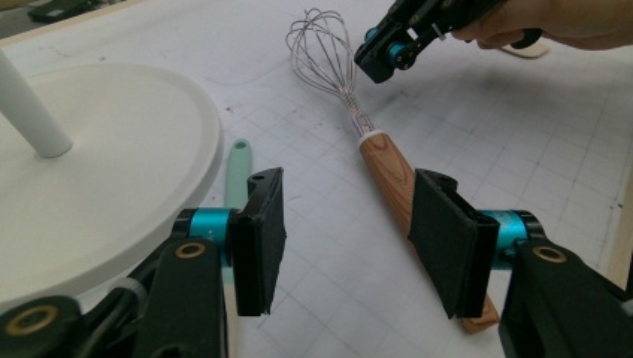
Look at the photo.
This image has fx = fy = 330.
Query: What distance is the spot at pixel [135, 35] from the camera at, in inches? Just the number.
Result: 13.3
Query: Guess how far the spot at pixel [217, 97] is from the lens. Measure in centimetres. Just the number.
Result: 26.7
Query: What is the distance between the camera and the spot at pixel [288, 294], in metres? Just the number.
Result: 0.162
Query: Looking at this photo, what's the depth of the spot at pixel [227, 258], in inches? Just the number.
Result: 3.0
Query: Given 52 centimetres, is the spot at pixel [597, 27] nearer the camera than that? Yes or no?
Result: Yes.
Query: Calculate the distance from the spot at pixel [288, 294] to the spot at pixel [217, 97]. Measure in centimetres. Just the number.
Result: 17.7
